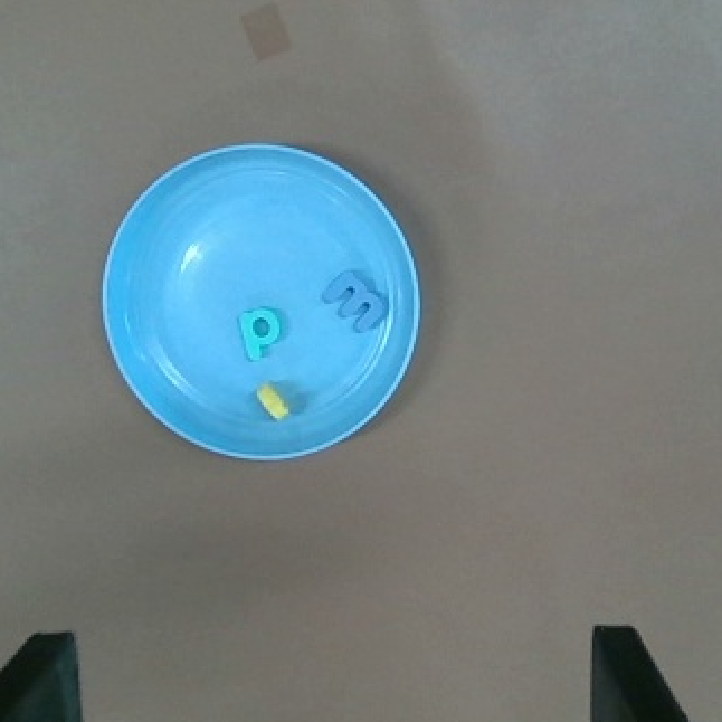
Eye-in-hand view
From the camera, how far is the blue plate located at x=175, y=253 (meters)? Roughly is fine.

0.55 m.

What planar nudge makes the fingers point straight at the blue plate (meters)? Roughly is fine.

0.13 m to the left and 0.07 m up.

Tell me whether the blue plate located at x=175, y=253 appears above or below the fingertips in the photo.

Above.

